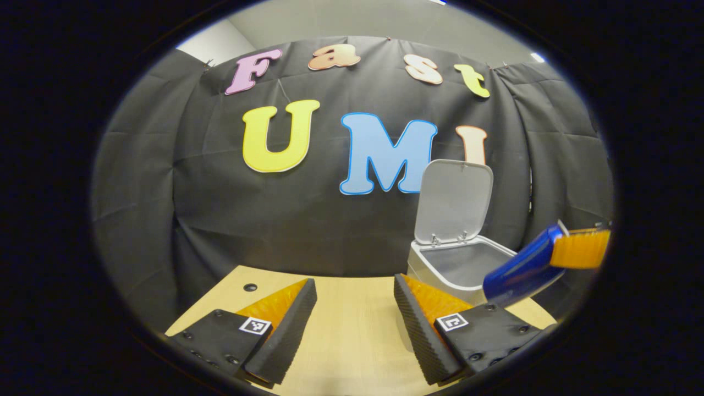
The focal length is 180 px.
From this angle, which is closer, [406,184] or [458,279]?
[458,279]

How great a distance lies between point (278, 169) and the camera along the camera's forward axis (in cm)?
64.0

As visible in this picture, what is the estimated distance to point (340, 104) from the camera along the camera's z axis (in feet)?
2.069

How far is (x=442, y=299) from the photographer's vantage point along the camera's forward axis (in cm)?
9.0

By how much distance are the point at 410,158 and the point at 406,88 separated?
0.403m

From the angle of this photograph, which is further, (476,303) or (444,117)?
(444,117)

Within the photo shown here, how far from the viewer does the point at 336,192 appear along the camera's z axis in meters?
0.660

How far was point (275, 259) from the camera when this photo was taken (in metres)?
0.684

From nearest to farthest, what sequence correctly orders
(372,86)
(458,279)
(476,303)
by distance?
(476,303)
(458,279)
(372,86)

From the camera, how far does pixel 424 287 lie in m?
0.115

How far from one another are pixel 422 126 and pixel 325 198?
1.763ft

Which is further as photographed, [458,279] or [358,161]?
[358,161]

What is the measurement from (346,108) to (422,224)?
58.4cm

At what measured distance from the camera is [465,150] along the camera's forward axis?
2.167 feet

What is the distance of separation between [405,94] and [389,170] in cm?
43.1

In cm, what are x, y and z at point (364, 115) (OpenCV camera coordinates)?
(5.5, -40.0, 63.7)

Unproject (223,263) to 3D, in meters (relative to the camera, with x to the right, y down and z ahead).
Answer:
(-0.661, 0.361, 0.683)

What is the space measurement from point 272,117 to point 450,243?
0.841m

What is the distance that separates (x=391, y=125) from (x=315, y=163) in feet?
1.163

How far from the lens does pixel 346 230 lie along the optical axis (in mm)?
676

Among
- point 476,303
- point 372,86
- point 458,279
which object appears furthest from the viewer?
point 372,86

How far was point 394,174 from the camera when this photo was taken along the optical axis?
661mm

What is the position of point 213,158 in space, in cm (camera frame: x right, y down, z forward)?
(-65.2, -23.5, 62.3)
